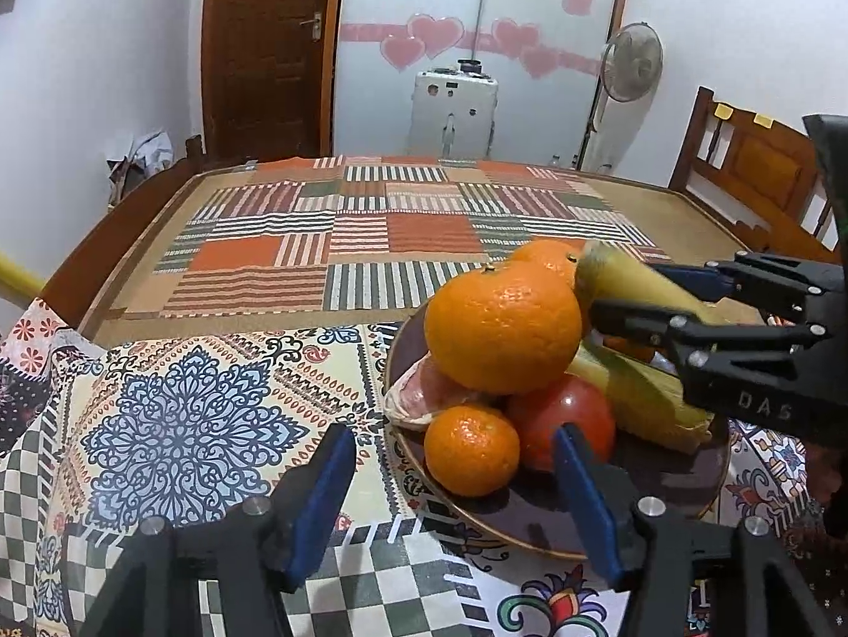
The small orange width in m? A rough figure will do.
0.04 m
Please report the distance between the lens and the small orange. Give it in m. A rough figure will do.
0.13 m
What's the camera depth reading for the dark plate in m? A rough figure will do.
0.14 m
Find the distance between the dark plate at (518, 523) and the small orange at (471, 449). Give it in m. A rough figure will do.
0.04 m
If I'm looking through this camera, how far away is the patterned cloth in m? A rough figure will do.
0.17 m
